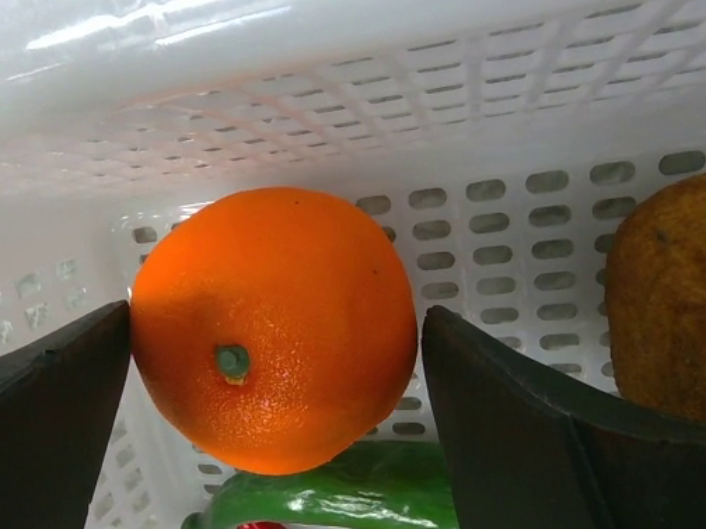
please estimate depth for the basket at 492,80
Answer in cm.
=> 9.2 centimeters
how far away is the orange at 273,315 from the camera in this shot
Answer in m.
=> 0.117 meters
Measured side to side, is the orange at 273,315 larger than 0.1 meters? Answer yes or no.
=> no
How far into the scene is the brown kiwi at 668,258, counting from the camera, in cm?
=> 11.1 centimeters
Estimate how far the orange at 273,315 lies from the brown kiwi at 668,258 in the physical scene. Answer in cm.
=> 8.2 centimeters
